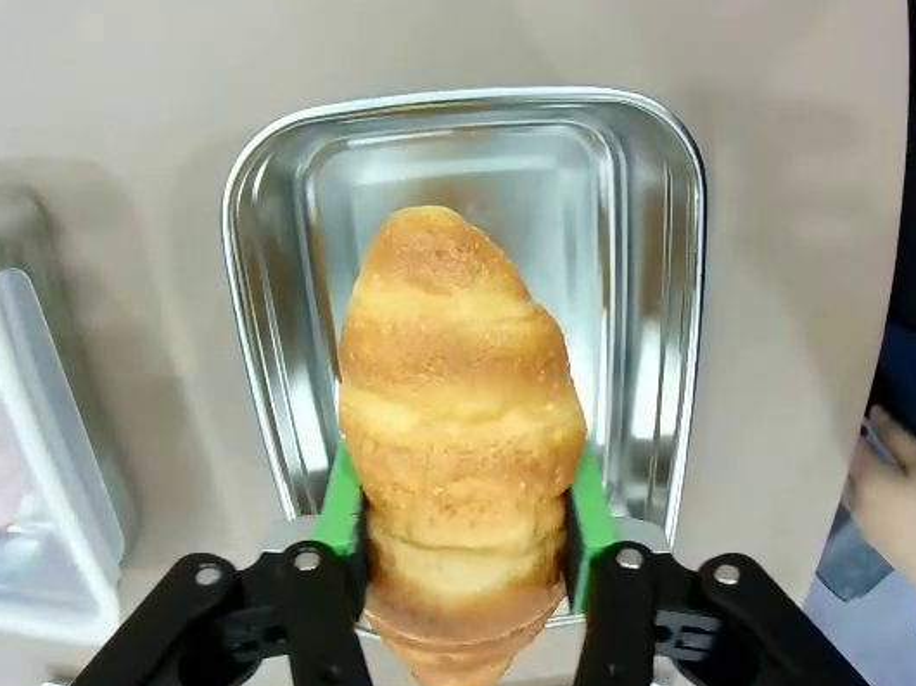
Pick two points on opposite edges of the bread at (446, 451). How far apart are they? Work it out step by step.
Actual size: about 4.6 cm
Endpoints: (355, 464), (584, 432)
Size in the image = sqrt((584 - 355)^2 + (464 - 432)^2) = 231 px
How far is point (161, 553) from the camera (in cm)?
25.9
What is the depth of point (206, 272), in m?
0.21
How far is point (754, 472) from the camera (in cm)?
25.9
